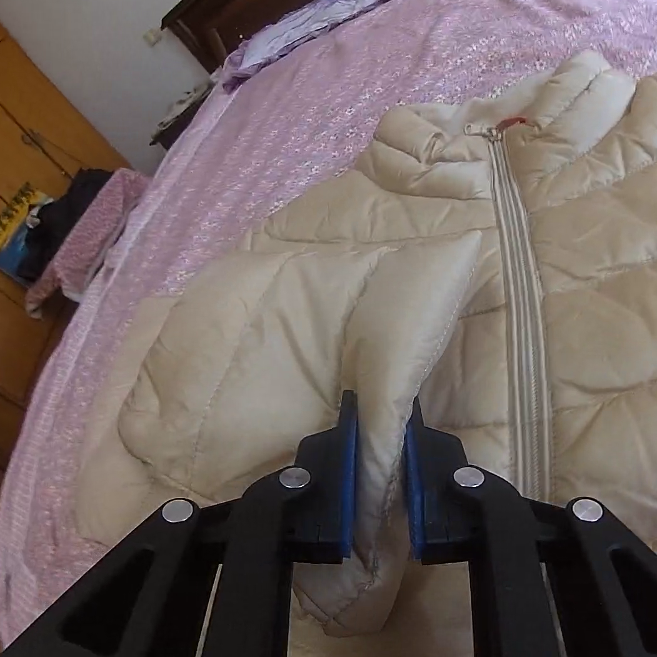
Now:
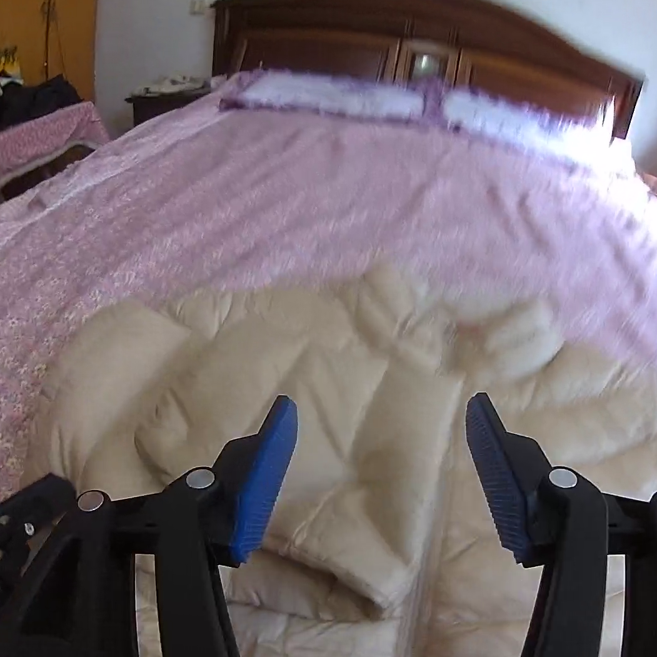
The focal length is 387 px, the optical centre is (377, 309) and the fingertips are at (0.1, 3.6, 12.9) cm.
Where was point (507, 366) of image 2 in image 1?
[580, 136]
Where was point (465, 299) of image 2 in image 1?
[503, 95]
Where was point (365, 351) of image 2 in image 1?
[393, 204]
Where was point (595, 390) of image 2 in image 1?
out of view
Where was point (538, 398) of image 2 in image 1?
[633, 157]
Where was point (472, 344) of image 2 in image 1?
[523, 130]
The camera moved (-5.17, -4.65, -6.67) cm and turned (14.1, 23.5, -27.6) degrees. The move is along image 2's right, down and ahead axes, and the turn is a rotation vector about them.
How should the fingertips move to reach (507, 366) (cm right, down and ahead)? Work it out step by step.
Same point in image 1: (580, 136)
Lens distortion: too large to triangulate
Depth by eye ≈ 27.4 cm
Right of the camera ≈ 9.7 cm
Down from the camera ≈ 4.3 cm
From the fingertips = (right, down, depth) - fingertips = (9.7, 4.3, 27.4) - (0.1, 3.6, 12.9) = (9.6, 0.7, 14.5) cm
Would the fingertips close on that exact spot? no
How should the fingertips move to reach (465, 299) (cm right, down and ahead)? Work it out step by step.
Same point in image 1: (503, 95)
Lens distortion: too large to triangulate
Depth by eye ≈ 34.9 cm
Right of the camera ≈ 8.1 cm
Down from the camera ≈ -0.9 cm
From the fingertips = (right, down, depth) - fingertips = (8.1, -0.9, 34.9) - (0.1, 3.6, 12.9) = (8.0, -4.5, 22.0) cm
Would the fingertips close on that exact spot? no
